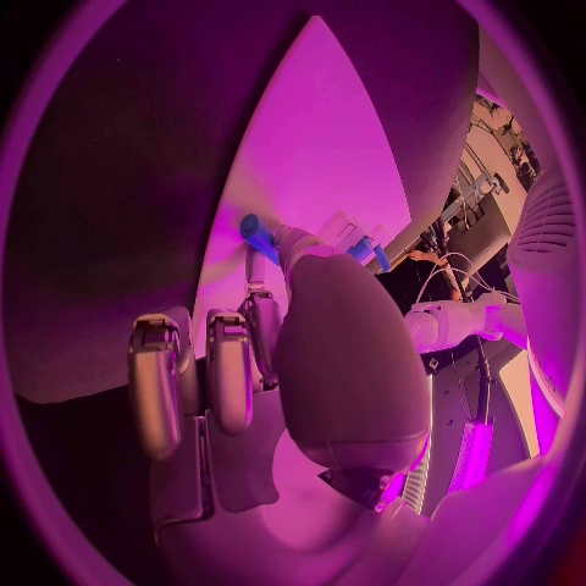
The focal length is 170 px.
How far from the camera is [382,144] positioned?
10.0 cm

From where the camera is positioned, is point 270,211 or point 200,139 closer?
point 200,139

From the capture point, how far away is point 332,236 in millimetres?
160

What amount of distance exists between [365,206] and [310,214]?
7.9cm

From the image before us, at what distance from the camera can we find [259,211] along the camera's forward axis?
4.16 inches

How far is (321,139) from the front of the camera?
0.266 feet

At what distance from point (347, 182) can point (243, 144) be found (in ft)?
0.30

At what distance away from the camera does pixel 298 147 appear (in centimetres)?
8.0

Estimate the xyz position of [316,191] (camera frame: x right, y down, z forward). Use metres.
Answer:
(0.022, -0.062, 0.115)

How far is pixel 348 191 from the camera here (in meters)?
0.13

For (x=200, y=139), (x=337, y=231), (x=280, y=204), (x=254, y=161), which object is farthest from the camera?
(x=337, y=231)

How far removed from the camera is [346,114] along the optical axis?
0.07 m

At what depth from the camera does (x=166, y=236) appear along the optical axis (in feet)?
0.27

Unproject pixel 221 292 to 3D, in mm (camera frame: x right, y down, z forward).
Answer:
(-67, 1, 158)

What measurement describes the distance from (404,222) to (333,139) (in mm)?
305

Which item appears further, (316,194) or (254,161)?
(316,194)

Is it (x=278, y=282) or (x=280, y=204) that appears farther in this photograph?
(x=278, y=282)

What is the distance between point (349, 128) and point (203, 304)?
0.17m

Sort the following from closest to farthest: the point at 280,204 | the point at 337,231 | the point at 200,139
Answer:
the point at 200,139 < the point at 280,204 < the point at 337,231

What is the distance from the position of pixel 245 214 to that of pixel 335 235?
0.10m

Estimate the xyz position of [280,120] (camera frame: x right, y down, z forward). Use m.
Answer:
(-0.004, -0.067, 0.063)

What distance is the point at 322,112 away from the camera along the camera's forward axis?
67 mm

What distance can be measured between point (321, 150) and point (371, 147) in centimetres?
5.0
